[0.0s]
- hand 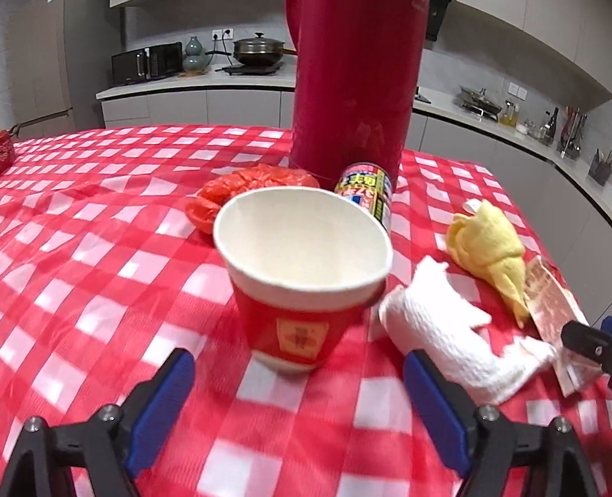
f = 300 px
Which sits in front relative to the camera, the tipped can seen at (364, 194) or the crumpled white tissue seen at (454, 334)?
The crumpled white tissue
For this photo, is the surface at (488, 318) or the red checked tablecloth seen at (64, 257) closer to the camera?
The surface at (488, 318)
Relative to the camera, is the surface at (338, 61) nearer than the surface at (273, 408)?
No
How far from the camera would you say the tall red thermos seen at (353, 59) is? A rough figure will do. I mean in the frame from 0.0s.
Roughly 9 inches
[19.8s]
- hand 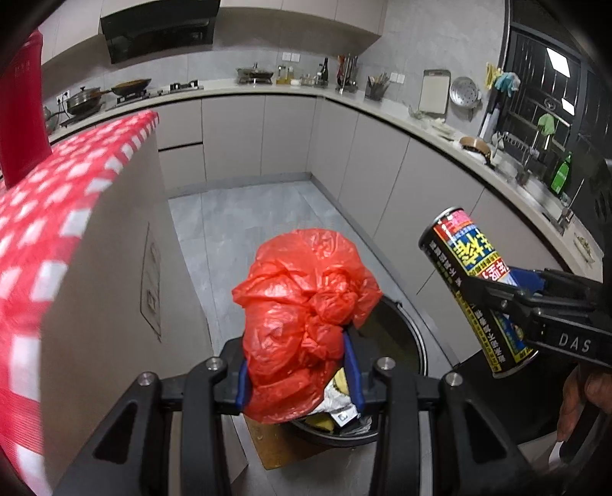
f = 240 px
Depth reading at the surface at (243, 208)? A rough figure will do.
Roughly 62 inches
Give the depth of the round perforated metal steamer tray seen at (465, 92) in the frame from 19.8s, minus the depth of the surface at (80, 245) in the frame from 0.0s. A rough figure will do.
25 inches
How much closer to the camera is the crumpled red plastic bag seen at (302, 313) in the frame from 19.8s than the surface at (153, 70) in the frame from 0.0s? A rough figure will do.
55 inches
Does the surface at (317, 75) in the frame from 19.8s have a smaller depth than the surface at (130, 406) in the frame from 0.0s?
No
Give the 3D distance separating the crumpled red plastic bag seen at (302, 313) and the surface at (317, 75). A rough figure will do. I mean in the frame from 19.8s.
Roughly 85 inches
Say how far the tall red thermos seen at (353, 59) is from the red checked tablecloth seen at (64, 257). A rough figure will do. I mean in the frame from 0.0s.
Roughly 12 inches
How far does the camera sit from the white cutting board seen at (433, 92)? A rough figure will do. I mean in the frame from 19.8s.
Roughly 42 inches
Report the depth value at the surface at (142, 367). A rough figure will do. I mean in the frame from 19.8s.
Roughly 8 inches
